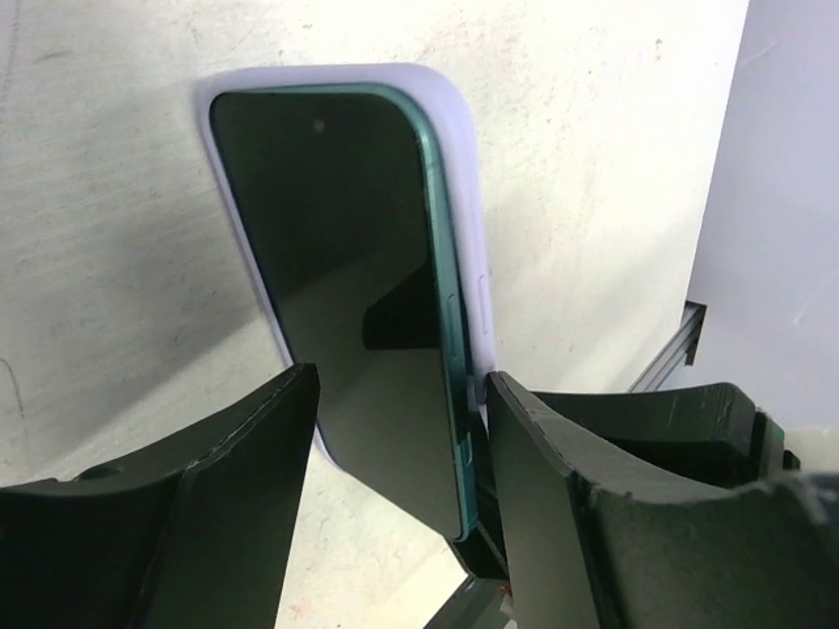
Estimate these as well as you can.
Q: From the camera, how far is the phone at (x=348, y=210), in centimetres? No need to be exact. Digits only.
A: 12
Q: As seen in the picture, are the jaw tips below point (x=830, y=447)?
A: no
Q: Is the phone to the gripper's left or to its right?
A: left
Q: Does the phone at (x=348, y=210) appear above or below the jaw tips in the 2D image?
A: above
